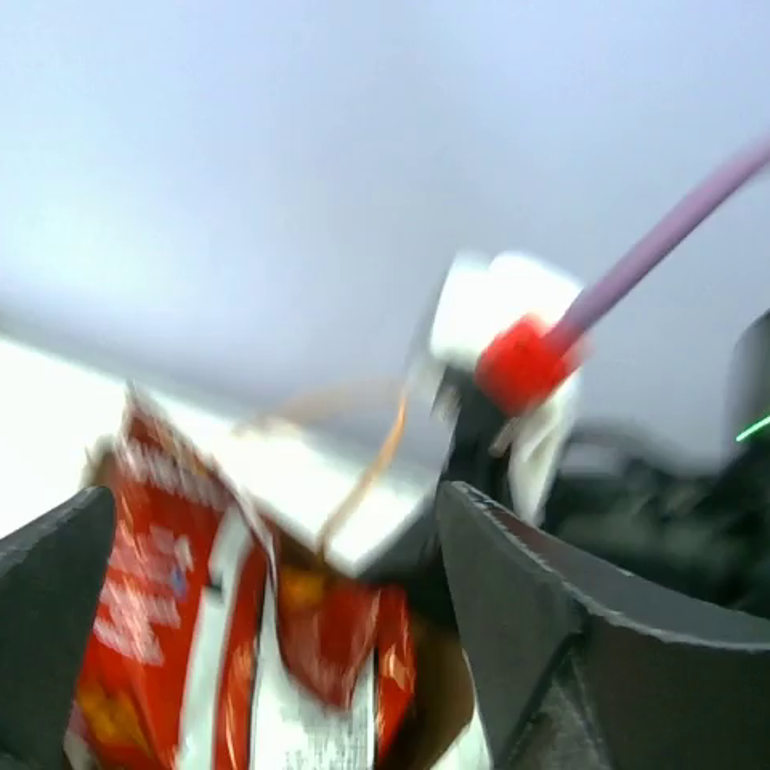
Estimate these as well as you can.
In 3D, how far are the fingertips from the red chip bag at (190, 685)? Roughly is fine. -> 7 inches
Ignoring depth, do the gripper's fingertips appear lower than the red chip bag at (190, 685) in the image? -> no
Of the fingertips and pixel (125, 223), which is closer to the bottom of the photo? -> the fingertips
